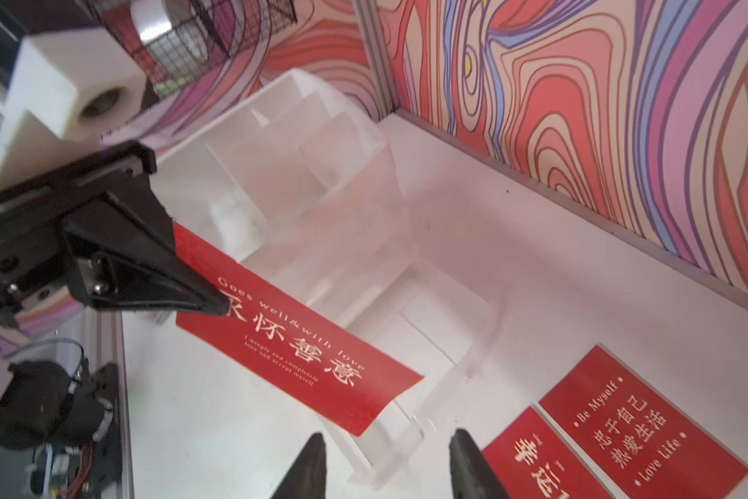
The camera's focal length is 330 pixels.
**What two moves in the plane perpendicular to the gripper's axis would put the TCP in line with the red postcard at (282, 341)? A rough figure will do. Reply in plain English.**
Move 0.07m to the left and 0.04m down.

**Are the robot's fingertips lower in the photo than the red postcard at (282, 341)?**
Yes.

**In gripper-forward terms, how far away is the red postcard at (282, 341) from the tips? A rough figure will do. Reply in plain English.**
Looks like 0.10m.

